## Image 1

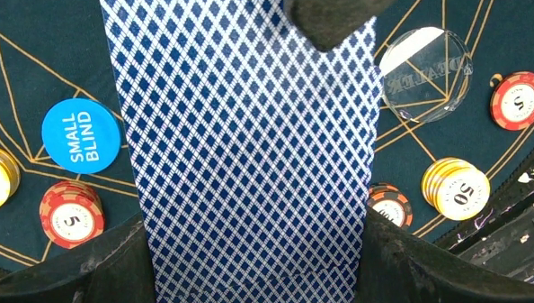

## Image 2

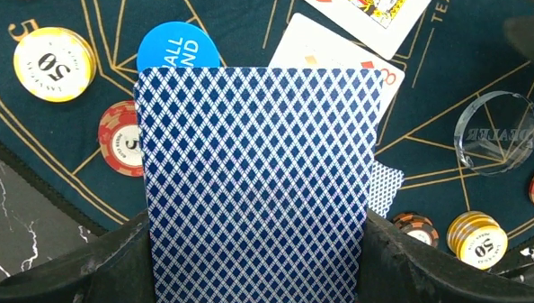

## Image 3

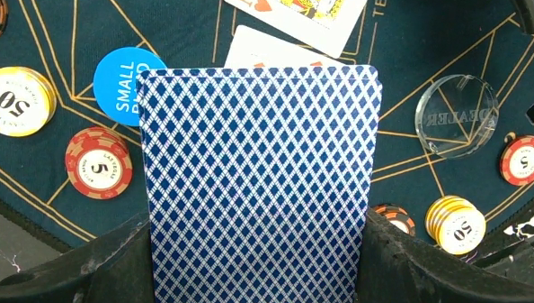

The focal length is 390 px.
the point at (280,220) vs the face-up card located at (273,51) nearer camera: The point at (280,220)
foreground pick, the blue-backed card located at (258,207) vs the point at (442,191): The blue-backed card located at (258,207)
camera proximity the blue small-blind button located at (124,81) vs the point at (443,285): The point at (443,285)
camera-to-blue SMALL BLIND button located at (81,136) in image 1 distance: 25 cm
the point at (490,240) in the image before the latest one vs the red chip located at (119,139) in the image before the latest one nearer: The red chip located at (119,139) in the image before the latest one
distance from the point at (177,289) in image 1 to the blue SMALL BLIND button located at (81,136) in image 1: 17 cm
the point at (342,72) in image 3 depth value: 10 cm
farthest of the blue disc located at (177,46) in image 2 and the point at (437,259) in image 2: The blue disc located at (177,46) in image 2
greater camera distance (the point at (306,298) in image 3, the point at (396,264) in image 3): The point at (306,298) in image 3
